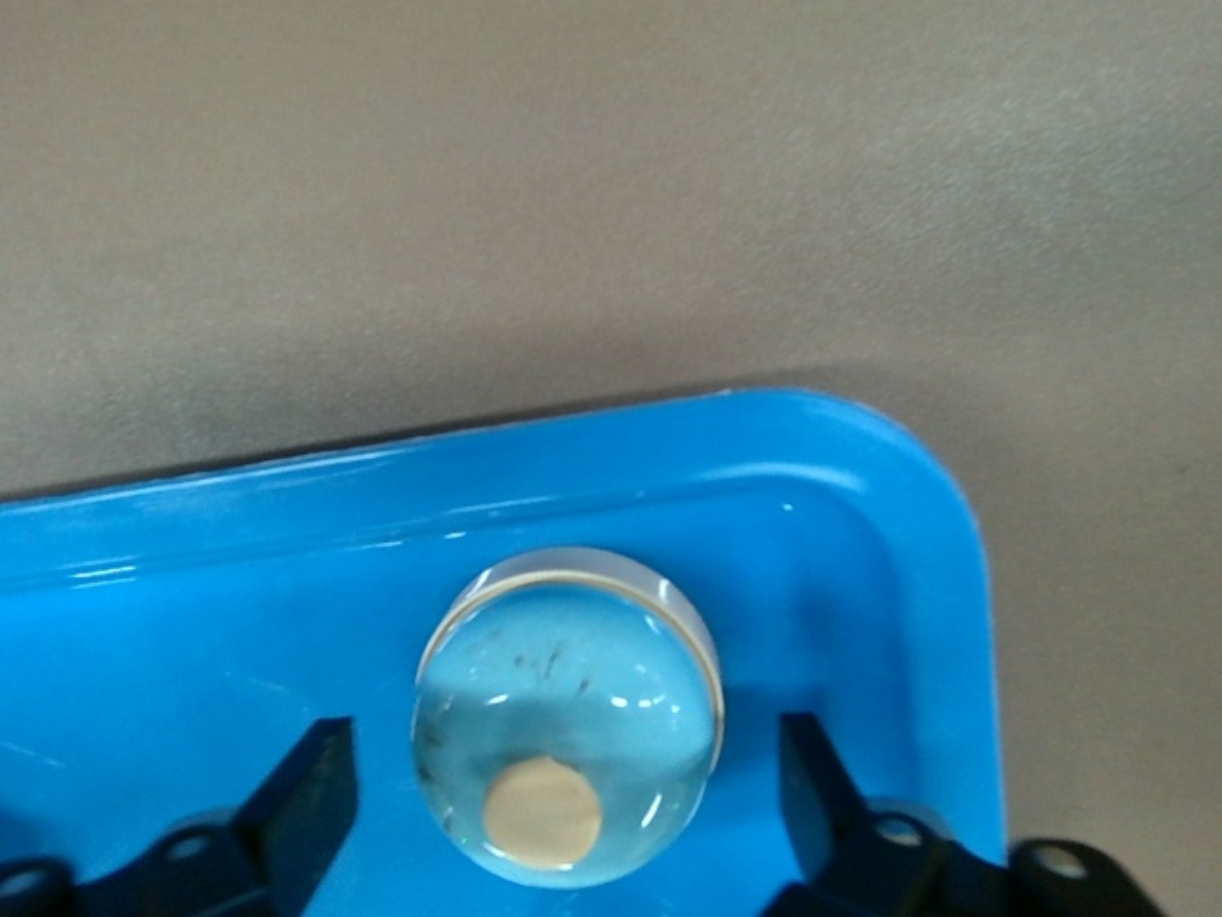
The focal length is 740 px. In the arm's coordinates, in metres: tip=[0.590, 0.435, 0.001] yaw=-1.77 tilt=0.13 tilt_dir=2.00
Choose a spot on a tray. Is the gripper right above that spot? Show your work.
Tray: pixel (193, 616)
Going straight down, the gripper lands at: (567, 730)
Gap right in the picture ≈ -0.085 m
Gap up in the picture ≈ 0.025 m
Picture right, in the arm's axes = (cos(yaw), sin(yaw)) = (cos(-1.77), sin(-1.77)) = (-0.198, -0.980)
Picture up, in the arm's axes = (-sin(yaw), cos(yaw)) = (0.980, -0.198)
Move = gap right × picture right + gap up × picture up = -0.085 × (-0.198, -0.980) + 0.025 × (0.980, -0.198) = (0.041, 0.078) m
New position = tip + move = (0.590, 0.435) + (0.041, 0.078) = (0.631, 0.513) m
Distance to move = √(0.041² + 0.078²) = 0.088 m
Lined up (within 0.02 m)? 0.088 ≥ 0.02, so no
